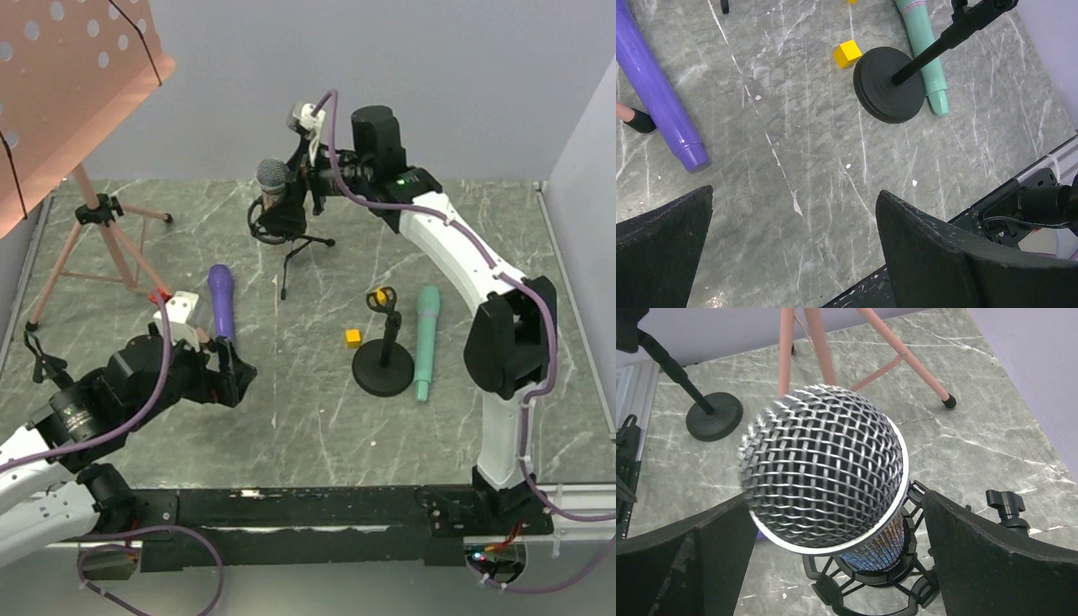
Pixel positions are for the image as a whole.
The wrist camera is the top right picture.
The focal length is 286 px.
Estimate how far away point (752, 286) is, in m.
0.303
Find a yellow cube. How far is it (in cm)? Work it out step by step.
Location: (848, 53)
Edges: (835, 60), (859, 47)
Span in the image = √((859 - 835)² + (60 - 47)²) = 27 px
Real span ≈ 3.5 cm
Distance = focal length × real span / span in the image = 286 × 3.5 / 27 = 37.1 cm
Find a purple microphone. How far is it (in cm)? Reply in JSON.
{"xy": [649, 86], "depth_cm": 27.7}
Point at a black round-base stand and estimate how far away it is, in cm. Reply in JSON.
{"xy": [888, 92], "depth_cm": 39.4}
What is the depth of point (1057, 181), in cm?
49.7
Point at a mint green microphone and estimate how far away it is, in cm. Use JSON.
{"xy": [918, 30], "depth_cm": 42.5}
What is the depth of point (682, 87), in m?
0.318
